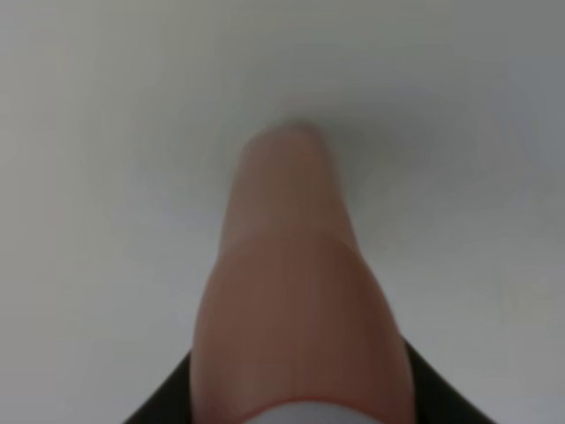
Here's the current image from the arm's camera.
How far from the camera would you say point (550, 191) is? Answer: 17.8 centimetres
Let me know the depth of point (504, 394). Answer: 20.4 centimetres
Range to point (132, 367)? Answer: 19.4 centimetres
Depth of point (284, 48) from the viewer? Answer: 15.9 centimetres
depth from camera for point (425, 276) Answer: 18.6 centimetres
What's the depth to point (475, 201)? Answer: 17.9 centimetres
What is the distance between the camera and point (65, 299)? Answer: 18.2 centimetres
